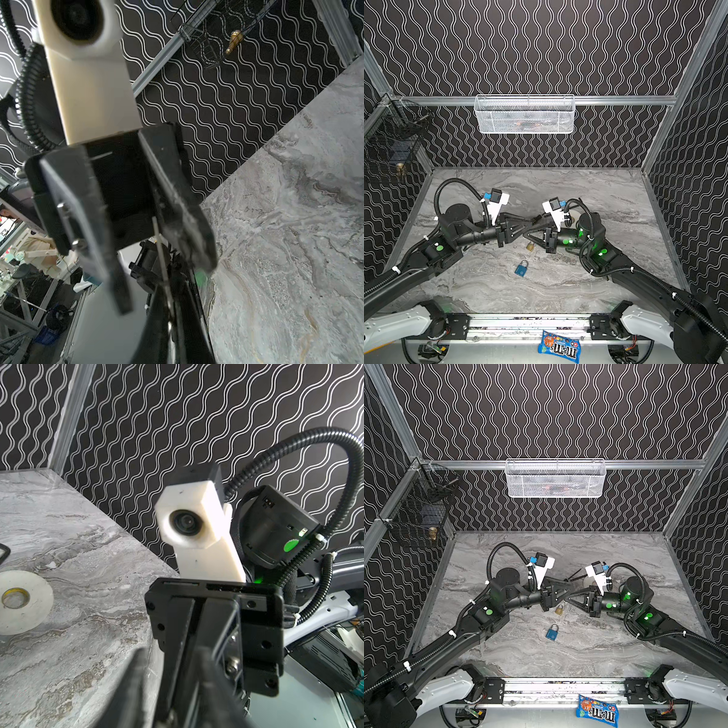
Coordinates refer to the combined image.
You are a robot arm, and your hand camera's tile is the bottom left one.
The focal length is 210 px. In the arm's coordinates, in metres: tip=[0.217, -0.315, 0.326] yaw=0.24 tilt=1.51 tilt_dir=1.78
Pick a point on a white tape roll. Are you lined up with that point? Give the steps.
White tape roll: at (11, 601)
Where the gripper would land, going straight down: (171, 657)
Gap right in the image ≈ -0.146 m
Gap up in the image ≈ 0.211 m
Image right, in the arm's axes = (cos(yaw), sin(yaw)) = (cos(0.24), sin(0.24)) = (0.971, 0.238)
Image up, in the arm's axes = (-sin(yaw), cos(yaw)) = (-0.238, 0.971)
Move = gap right × image right + gap up × image up = -0.146 × (0.971, 0.238) + 0.211 × (-0.238, 0.971) = (-0.192, 0.170) m
Goal = tip + move = (0.217, -0.315) + (-0.192, 0.170) = (0.025, -0.145) m
Length of the move = √((-0.192)² + 0.170²) = 0.256 m
Lined up (within 0.02 m)? 0.256 ≥ 0.02, so no
